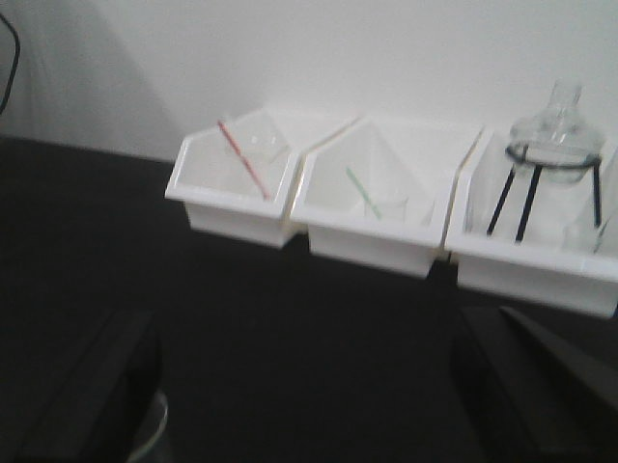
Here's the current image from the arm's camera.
Input: In this picture, how far from the camera is the spot at <296, 292>? A rough figure will do.
Output: 473 millimetres
Input: From this vantage point, how far off is the spot at <419, 50>? A rough figure will do.
Output: 614 millimetres
Input: Depth estimate for the spot at <439, 243>, please. A rough figure will do.
Output: 448 millimetres
Input: Distance of the spot at <144, 36> from the lens? A rough figure will do.
Output: 792 millimetres
Input: Does the spot at <132, 237> lie farther from the camera than the spot at <514, 291>?
Output: Yes
